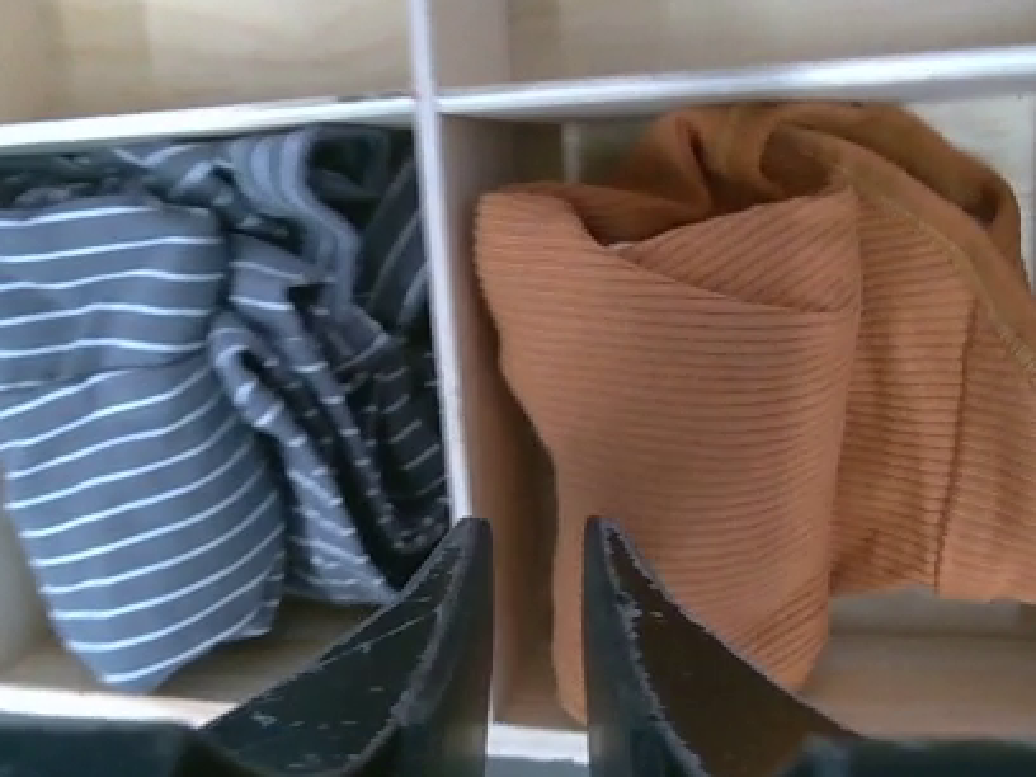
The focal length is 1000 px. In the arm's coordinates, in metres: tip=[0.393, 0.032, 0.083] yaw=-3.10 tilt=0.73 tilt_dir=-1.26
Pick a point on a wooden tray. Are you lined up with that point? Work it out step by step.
Wooden tray: pixel (793, 72)
Going straight down, the gripper lands at: (567, 504)
Offset right in the image ~ 0.034 m
Offset up in the image ~ 0.068 m
Image right, in the arm's axes = (cos(yaw), sin(yaw)) = (cos(-3.10), sin(-3.10)) = (-0.999, -0.042)
Image up, in the arm's axes = (-sin(yaw), cos(yaw)) = (0.042, -0.999)
Move = offset right * image right + offset up * image up = 0.034 * (-0.999, -0.042) + 0.068 * (0.042, -0.999) = (-0.031, -0.069) m
New position = tip + move = (0.393, 0.032) + (-0.031, -0.069) = (0.362, -0.037) m
Length of the move = sqrt((-0.031)**2 + (-0.069)**2) = 0.076 m
Lined up (within 0.02 m)? 0.076 >= 0.02, so no
